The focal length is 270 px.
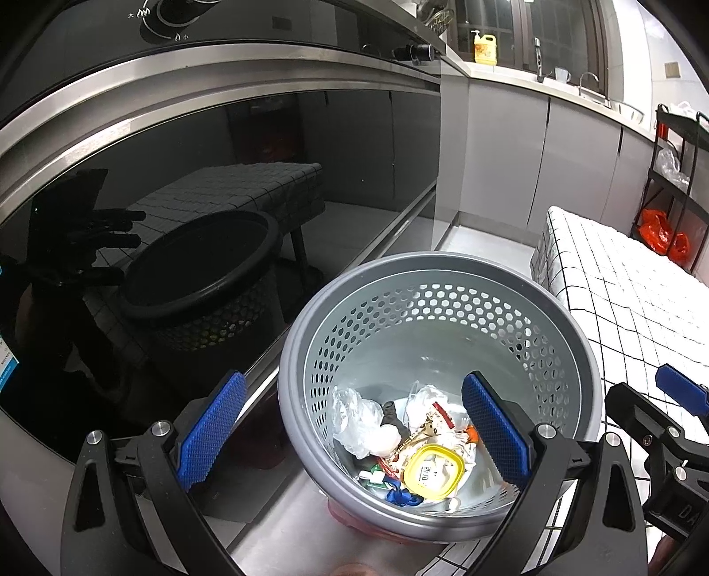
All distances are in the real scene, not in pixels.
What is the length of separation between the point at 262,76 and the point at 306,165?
0.11 meters

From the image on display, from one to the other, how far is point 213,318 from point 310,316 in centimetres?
9.2

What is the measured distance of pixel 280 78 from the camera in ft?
0.57

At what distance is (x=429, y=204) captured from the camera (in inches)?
27.69

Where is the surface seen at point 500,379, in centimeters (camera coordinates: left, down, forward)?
(-18.0, 10.3, 28.9)

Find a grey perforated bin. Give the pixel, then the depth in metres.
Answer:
(443,319), 0.322 metres

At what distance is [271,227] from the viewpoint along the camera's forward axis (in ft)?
0.82

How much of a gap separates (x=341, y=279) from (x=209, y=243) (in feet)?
0.41

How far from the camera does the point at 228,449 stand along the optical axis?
25.0 centimetres

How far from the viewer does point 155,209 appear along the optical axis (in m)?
0.14

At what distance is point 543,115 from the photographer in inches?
28.33

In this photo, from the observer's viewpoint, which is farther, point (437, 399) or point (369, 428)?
point (437, 399)

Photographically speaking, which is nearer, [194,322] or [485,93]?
[194,322]

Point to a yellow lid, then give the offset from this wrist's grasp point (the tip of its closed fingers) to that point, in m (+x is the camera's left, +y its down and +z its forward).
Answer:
(433, 472), offset (-0.104, 0.201, 0.166)

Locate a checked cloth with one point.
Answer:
(621, 292)

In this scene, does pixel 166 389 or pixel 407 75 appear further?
pixel 407 75

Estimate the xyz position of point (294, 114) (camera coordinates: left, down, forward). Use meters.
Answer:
(0.057, -0.172, 0.211)

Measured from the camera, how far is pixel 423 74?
415 mm

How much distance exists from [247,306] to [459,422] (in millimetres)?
301

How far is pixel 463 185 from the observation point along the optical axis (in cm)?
113.3
